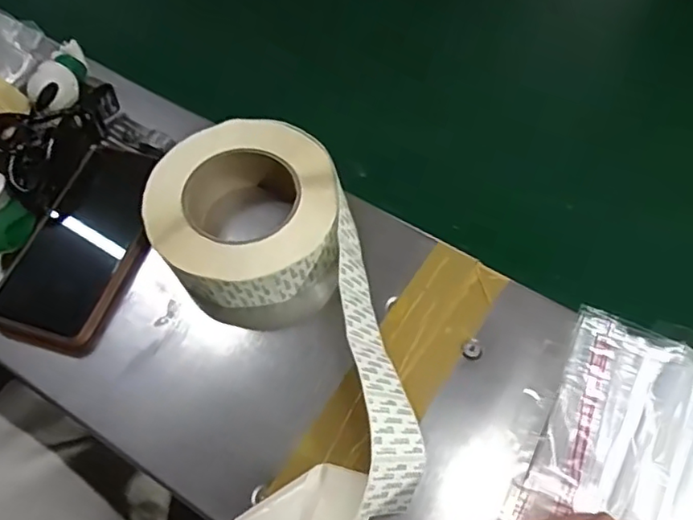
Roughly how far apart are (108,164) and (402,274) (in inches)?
10.12

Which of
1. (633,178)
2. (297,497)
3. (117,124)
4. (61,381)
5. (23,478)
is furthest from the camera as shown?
(633,178)

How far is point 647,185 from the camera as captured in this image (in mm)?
619

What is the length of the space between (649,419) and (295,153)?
0.289 meters

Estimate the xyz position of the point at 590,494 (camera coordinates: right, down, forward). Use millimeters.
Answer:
(141, 136, 321)

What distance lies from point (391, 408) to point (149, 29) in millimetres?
679

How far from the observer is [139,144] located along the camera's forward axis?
49.3 centimetres

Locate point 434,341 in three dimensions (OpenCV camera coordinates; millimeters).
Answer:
(61, 56, 394)

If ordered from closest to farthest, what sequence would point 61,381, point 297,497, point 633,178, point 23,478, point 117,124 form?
point 297,497 < point 61,381 < point 23,478 < point 117,124 < point 633,178

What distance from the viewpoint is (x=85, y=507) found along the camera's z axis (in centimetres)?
47.8

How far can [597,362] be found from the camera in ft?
1.130

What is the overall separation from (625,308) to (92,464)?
0.506 m

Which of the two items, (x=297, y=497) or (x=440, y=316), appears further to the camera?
(x=440, y=316)

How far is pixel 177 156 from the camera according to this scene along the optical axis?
0.433 metres

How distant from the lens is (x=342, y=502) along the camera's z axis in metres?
0.346

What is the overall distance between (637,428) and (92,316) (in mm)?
358

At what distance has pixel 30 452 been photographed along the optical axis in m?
0.493

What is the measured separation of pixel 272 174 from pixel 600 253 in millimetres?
321

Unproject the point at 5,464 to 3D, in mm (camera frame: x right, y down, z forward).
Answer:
(-270, 164, 478)

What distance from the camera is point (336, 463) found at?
35.7 cm

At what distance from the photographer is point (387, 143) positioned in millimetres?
553

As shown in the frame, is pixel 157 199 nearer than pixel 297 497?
No

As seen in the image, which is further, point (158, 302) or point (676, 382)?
point (158, 302)
